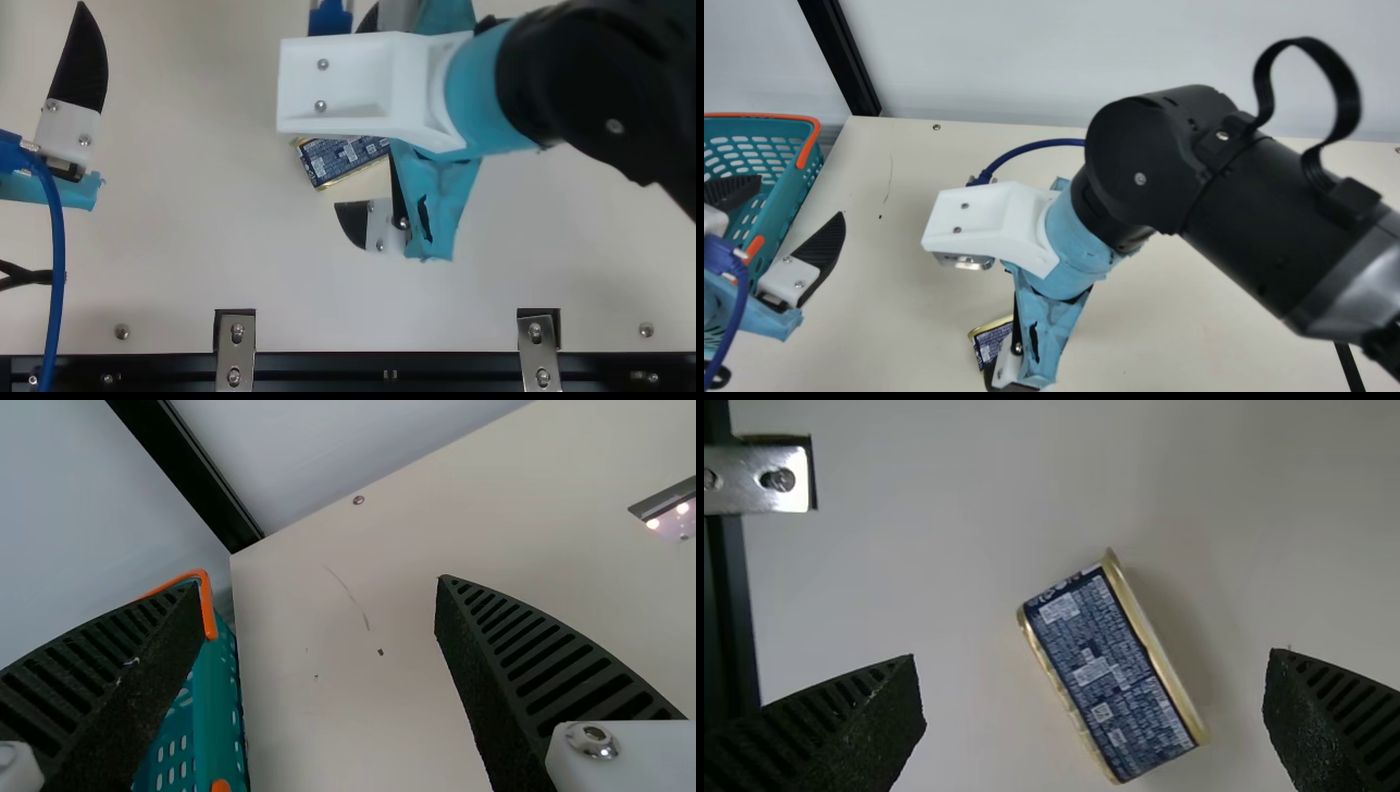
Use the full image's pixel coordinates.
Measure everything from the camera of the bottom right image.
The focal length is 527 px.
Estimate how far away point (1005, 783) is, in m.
0.282
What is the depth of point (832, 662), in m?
0.277
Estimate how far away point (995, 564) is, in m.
0.274
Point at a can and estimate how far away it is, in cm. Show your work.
Position in the image: (1109, 676)
Edges: (1060, 580), (1160, 764)
Apparent size = √((1160 − 1060)² + (764 − 580)²) = 209 px
Physical size ≈ 9.1 cm
Distance = focal length × physical size ÷ apparent size = 527 × 9.1 ÷ 209 = 22.9 cm
